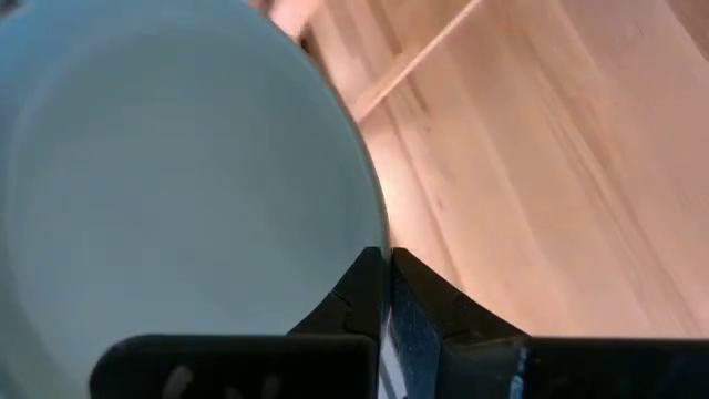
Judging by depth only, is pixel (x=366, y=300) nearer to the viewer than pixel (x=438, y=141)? yes
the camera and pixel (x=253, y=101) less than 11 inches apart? yes
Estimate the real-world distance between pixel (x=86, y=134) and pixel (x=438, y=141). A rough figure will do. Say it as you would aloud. eleven inches
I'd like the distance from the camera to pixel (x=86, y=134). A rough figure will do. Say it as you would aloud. six inches
